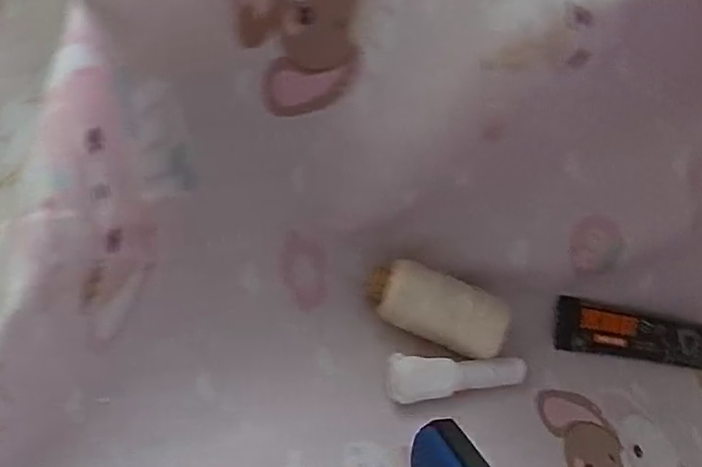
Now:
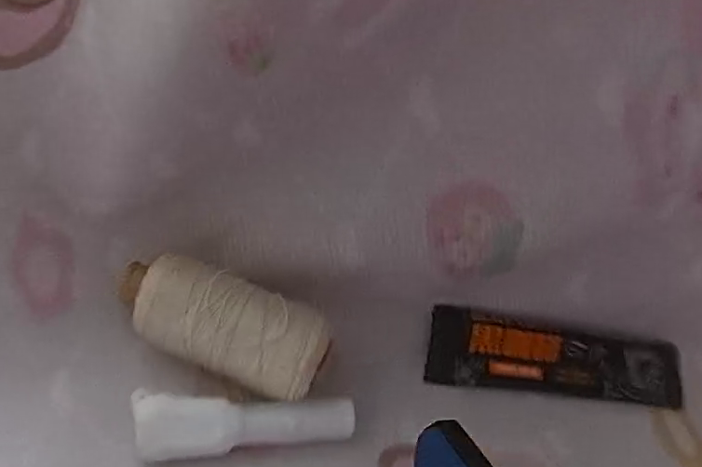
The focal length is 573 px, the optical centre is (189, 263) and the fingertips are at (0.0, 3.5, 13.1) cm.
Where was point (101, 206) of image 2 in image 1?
[348, 225]
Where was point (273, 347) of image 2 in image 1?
[481, 323]
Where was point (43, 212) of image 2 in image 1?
[302, 227]
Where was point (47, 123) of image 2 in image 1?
[311, 159]
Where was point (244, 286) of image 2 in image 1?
[457, 282]
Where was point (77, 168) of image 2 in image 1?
[332, 195]
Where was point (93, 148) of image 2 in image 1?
[349, 182]
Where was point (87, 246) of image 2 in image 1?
[333, 253]
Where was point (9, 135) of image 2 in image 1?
[282, 166]
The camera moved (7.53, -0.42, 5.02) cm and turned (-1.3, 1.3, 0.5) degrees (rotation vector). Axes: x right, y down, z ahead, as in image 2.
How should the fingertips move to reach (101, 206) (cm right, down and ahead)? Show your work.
In image 1: (348, 225)
Lens distortion: small
Without the rotation = (348, 225) rotated by (1.3, -1.3, -0.5) degrees = (334, 211)
Disparity in x = 334 - 101 = 233 px
Pixels from centre = 334 - 189 = 145 px
Depth = (focal length × move right - pixels from centre × move ahead) / disparity = (573 × 7.53 - 145 × 5.02) / 233 = (4314.69 - 727.9) / 233 = 3586.79 / 233 = 15.4 cm
Right of the camera = (x - centre x) × depth / focal length = (101 - 189) × 15.4 / 573 = -2.4 cm
Down from the camera = (y - centre y) × depth / focal length = (206 - 263) × 15.4 / 573 = -1.5 cm
Offset = (right, down, depth) - fingertips = (-2.4, -1.5, 15.4) - (0.0, 3.5, 13.1) = (-2.4, -5.0, 2.3) cm
Would the fingertips close on that exact spot? no
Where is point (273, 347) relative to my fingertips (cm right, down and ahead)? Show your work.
In image 1: (481, 323)
Lens distortion: too large to triangulate
Estimated depth ≈ 12.9 cm
Right of the camera = (x - centre x) × depth / focal length = (273 - 189) × 12.9 / 573 = 1.9 cm
Down from the camera = (y - centre y) × depth / focal length = (347 - 263) × 12.9 / 573 = 1.9 cm
Offset = (right, down, depth) - fingertips = (1.9, 1.9, 12.9) - (0.0, 3.5, 13.1) = (1.9, -1.6, -0.2) cm
Would the fingertips close on that exact spot? maybe
